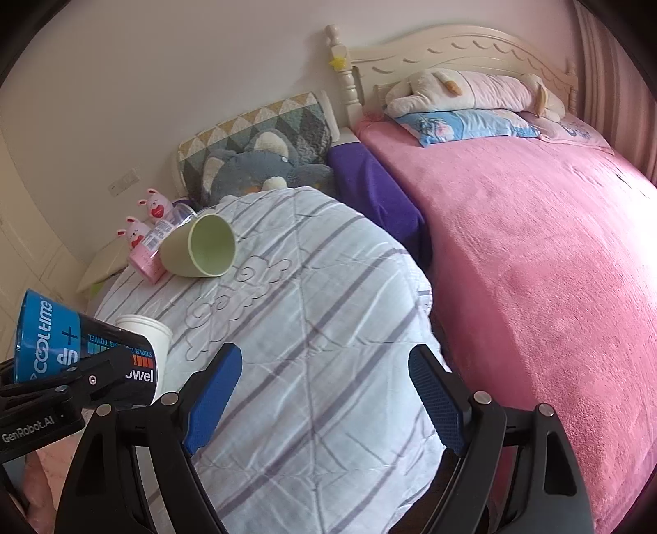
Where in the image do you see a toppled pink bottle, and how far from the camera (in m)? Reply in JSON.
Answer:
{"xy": [150, 255], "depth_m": 0.322}

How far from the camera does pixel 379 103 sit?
95.0cm

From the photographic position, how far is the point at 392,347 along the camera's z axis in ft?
0.650

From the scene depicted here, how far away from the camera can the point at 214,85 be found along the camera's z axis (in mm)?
828

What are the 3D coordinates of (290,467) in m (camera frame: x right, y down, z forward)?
(-0.024, 0.135, 0.148)

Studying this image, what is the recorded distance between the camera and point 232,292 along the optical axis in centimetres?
28.7

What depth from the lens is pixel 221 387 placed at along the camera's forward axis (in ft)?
0.293

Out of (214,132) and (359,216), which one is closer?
(359,216)

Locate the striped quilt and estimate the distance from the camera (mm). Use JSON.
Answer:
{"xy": [312, 329], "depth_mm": 225}

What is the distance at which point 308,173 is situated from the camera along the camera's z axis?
0.815 meters

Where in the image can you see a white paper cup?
[154, 341]

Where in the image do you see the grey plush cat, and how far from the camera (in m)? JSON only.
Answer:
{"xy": [255, 169], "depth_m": 0.839}

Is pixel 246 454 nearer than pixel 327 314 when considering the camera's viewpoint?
Yes

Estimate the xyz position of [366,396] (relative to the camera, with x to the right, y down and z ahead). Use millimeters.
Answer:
(32, 86, 175)

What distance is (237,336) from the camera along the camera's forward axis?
0.794 feet

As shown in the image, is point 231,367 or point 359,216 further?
point 359,216

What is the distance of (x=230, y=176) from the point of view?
848 millimetres

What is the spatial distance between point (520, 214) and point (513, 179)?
0.581 ft

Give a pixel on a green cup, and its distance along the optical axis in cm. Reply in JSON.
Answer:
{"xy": [201, 253], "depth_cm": 32.7}

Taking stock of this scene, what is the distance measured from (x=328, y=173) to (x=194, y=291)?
0.628 m

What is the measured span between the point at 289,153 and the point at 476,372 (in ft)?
3.000

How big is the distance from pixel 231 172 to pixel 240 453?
917 millimetres
